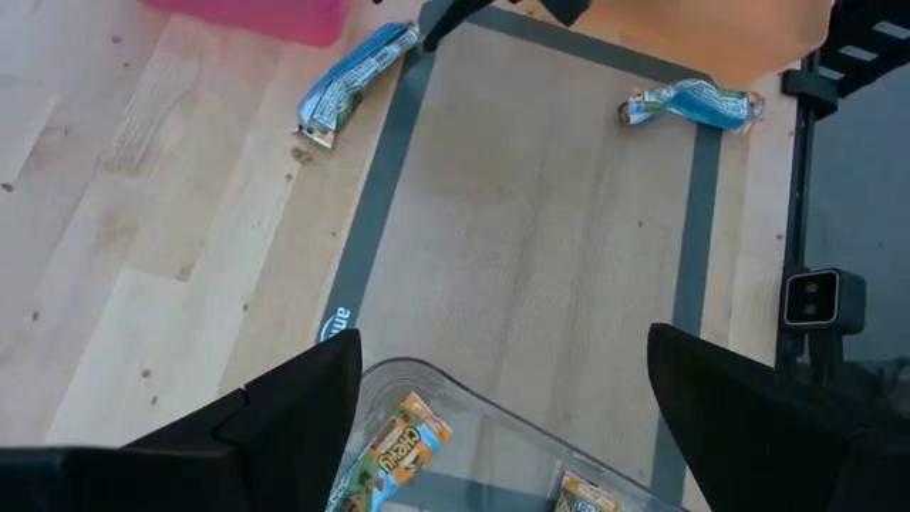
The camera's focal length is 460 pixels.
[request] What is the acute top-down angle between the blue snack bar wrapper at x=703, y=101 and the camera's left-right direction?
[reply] 2 degrees
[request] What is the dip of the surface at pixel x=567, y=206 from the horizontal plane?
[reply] 0 degrees
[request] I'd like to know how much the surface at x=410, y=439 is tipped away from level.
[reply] 6 degrees
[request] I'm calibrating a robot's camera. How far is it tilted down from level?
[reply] 75 degrees
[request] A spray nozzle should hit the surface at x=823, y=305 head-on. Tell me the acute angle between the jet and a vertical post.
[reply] 82 degrees
